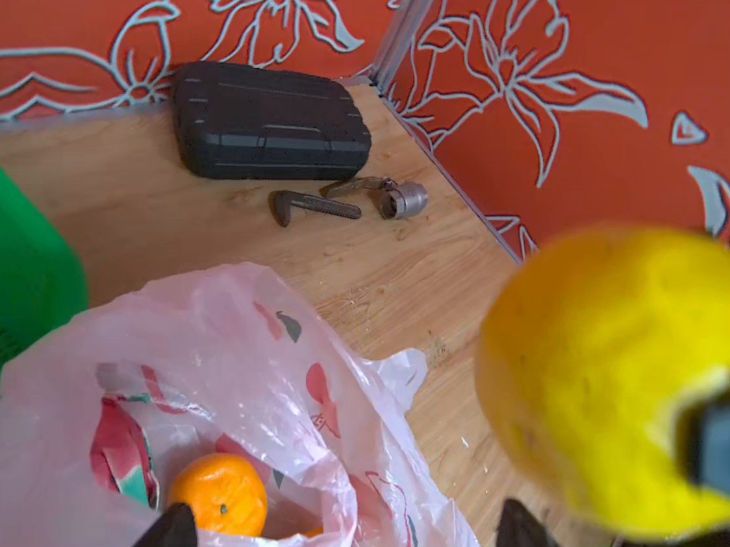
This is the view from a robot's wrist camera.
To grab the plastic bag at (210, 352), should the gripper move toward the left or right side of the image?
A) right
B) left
B
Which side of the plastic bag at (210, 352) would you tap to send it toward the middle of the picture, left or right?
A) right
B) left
B
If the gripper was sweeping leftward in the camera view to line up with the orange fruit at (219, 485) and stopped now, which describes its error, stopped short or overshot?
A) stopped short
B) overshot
A
